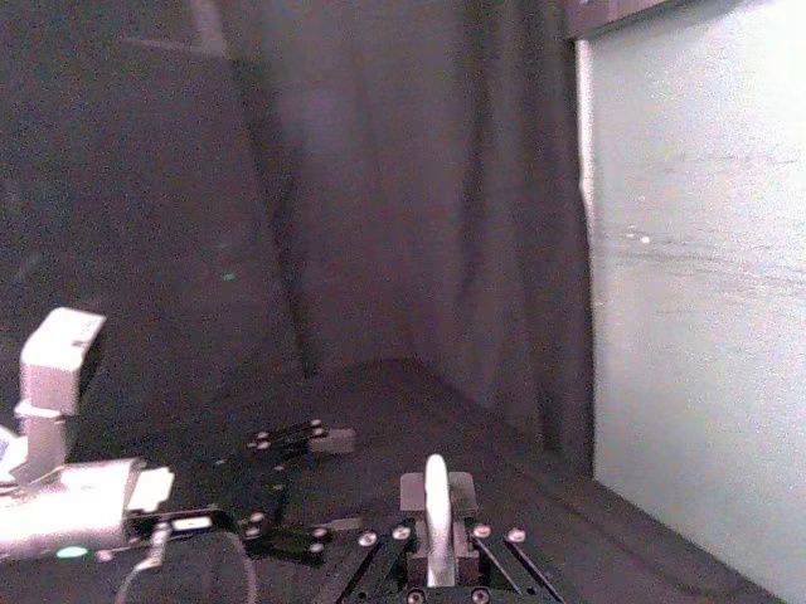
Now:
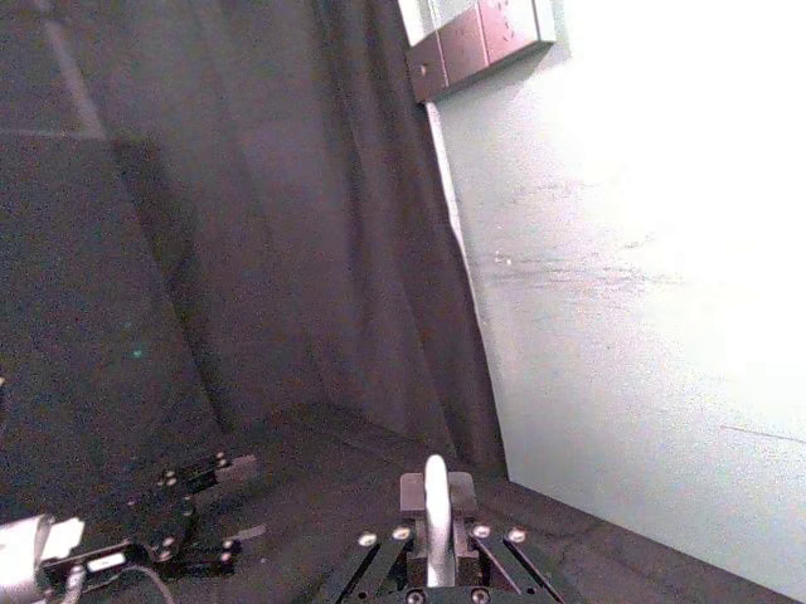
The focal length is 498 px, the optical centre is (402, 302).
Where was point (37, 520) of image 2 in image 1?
[128, 464]
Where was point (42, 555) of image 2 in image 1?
[130, 503]
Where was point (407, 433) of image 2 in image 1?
[494, 408]
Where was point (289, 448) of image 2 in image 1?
[372, 405]
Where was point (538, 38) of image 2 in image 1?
out of view
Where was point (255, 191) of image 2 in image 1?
[370, 125]
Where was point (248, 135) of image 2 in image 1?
[371, 60]
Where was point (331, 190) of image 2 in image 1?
[452, 133]
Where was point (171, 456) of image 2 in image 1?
[257, 394]
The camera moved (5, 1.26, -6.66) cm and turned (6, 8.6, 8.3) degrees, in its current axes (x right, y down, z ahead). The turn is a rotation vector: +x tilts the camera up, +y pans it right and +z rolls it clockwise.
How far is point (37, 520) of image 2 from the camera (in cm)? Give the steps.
Match in image 1: (128, 464)
Lens distortion: small
Without the rotation = (128, 464) rotated by (-6, -8.6, -8.3) degrees = (40, 595)
Parallax in y = 595 - 520 = 75 px
Pixels from centre = 595 - 302 = 293 px
Depth = (focal length × move down - pixels from centre × move ahead) / parallax = (498 × 1.26 - 293 × (-6.66)) / 75 = (627.48 - (-1951.38)) / 75 = 2578.86 / 75 = 34.4 cm
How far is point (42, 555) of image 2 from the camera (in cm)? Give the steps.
Match in image 1: (130, 503)
Lens distortion: small
Without the rotation = (130, 503) rotated by (-6, -8.6, -8.3) degrees = (46, 641)
Parallax in y = 641 - 555 = 86 px
Pixels from centre = 641 - 302 = 339 px
Depth = (focal length × move down - pixels from centre × move ahead) / parallax = (498 × 1.26 - 339 × (-6.66)) / 86 = (627.48 - (-2257.74)) / 86 = 2885.22 / 86 = 33.5 cm
